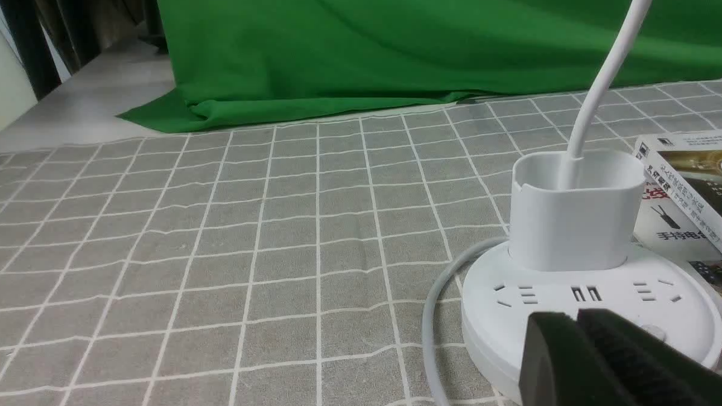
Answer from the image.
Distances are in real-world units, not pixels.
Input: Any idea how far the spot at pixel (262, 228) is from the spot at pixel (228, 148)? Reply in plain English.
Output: The spot at pixel (262, 228) and the spot at pixel (228, 148) are 171 millimeters apart.
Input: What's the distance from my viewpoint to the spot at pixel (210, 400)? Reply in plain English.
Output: From the viewpoint of this photo, the spot at pixel (210, 400) is 299 millimeters away.
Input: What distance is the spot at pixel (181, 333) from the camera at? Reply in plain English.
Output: The estimated depth of the spot at pixel (181, 333) from the camera is 346 millimeters.
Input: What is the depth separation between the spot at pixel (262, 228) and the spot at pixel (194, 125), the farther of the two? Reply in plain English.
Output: The depth gap between the spot at pixel (262, 228) and the farther spot at pixel (194, 125) is 188 millimeters.
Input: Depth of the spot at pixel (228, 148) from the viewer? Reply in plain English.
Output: In camera coordinates, the spot at pixel (228, 148) has a depth of 580 millimeters.
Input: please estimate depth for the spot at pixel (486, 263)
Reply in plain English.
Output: Measured from the camera, the spot at pixel (486, 263) is 332 millimeters away.
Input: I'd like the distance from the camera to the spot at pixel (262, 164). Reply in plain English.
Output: Relative to the camera, the spot at pixel (262, 164) sits at a depth of 540 millimeters.
